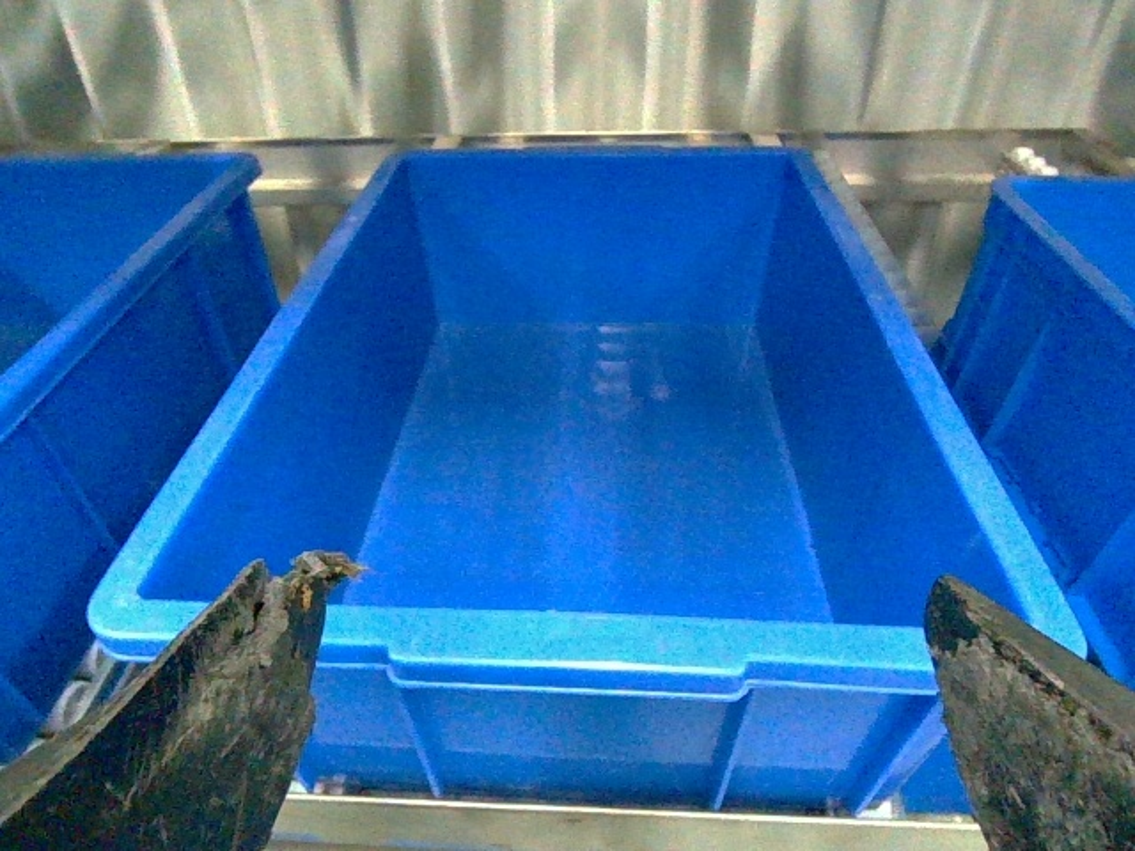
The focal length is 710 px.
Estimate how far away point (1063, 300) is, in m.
0.461
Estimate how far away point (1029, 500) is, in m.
0.494
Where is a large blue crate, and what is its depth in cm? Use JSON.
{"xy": [616, 408], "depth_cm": 62.0}
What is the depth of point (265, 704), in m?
0.083
